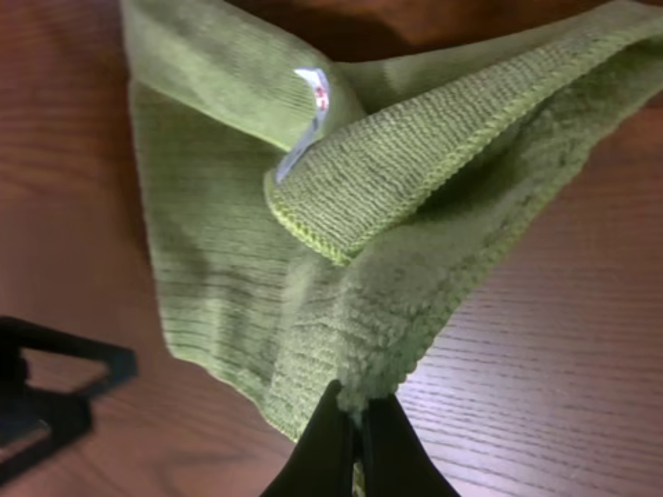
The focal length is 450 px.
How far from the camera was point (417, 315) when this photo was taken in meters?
0.103

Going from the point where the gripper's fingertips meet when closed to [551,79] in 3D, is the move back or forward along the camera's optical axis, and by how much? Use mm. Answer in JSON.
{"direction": "forward", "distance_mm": 40}

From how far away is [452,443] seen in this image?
0.226m

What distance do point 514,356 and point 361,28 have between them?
17.3cm

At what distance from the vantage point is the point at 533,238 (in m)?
0.192

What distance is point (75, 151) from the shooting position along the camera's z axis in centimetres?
33.9

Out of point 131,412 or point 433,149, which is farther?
point 131,412

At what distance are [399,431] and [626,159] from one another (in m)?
0.160

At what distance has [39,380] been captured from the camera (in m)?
0.417

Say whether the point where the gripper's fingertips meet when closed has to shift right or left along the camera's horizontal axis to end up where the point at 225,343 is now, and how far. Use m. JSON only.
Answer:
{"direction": "left", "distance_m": 0.068}

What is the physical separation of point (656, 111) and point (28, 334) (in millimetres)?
304

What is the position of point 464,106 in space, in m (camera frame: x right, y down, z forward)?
(0.044, -0.047, 0.145)

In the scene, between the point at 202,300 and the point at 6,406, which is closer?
the point at 6,406

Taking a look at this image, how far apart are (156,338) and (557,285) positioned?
0.265 m

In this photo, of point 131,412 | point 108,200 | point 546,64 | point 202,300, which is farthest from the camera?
point 131,412

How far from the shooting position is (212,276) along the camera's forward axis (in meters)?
0.279

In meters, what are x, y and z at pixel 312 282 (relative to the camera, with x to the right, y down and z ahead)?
(-0.009, 0.017, 0.228)

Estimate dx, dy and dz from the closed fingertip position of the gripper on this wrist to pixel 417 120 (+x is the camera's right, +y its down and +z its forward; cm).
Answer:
(2.5, -7.8, 5.7)

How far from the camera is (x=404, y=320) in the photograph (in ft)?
0.335

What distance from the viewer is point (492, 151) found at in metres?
0.171

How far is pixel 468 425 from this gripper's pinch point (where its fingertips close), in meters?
0.151

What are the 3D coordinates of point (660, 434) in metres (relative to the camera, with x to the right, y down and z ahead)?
(0.138, 0.078, 0.179)

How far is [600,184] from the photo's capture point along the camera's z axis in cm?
17.6

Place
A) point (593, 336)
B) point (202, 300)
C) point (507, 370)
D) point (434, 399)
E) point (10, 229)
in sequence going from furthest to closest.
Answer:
point (10, 229), point (202, 300), point (434, 399), point (507, 370), point (593, 336)

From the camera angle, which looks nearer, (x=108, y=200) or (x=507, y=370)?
(x=507, y=370)

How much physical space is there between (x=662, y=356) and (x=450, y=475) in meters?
0.117

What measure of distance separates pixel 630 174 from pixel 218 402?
27.1 centimetres
